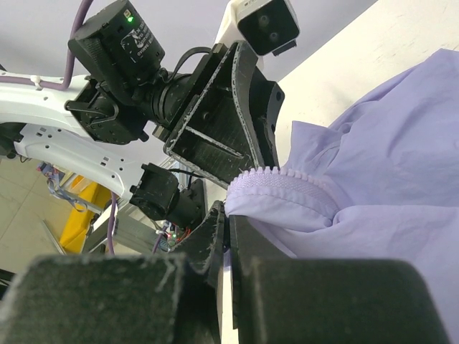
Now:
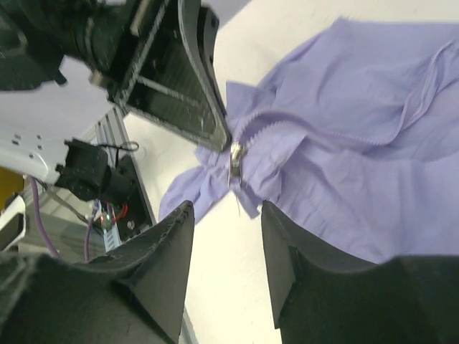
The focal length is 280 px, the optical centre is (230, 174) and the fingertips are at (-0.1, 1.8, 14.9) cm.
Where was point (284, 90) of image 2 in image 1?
[351, 137]
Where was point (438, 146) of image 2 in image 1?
out of view
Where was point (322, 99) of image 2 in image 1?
[396, 152]
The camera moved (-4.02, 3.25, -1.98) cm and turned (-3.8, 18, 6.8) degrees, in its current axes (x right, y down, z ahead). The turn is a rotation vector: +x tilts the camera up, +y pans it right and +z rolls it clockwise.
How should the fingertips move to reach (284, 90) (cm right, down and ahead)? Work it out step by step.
In image 1: (351, 137)
Lens distortion: small
Corrected for the turn = (351, 137) rotated by (3.8, -18, -6.8) degrees = (251, 113)
Shift in x = 251 - 284 = -33 px
Pixels from centre = 251 - 230 = 21 px
Depth = (focal length * move right - pixels from centre * move ahead) / shift = (280 * (-4.02) - 21 * (-1.98)) / (-33) = (-1125.6 - (-41.58)) / (-33) = -1084.02 / (-33) = 32.8 cm
Right of the camera = (x - centre x) * depth / focal length = (284 - 230) * 32.8 / 280 = 6.3 cm
Down from the camera = (y - centre y) * depth / focal length = (90 - 174) * 32.8 / 280 = -9.8 cm
From the fingertips = (right, down, depth) - fingertips = (6.3, -9.8, 32.8) - (-0.1, 1.8, 14.9) = (6.4, -11.6, 17.9) cm
Between the fingers? no
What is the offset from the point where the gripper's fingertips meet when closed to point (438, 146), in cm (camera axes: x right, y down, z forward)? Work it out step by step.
In image 1: out of view, so can't triangulate
Estimated depth ≈ 29.2 cm
Right of the camera ≈ 22.0 cm
Down from the camera ≈ -2.9 cm
From the fingertips = (right, down, depth) - fingertips = (22.0, -2.9, 29.2) - (-0.1, 1.8, 14.9) = (22.1, -4.7, 14.3) cm
Between the fingers? no
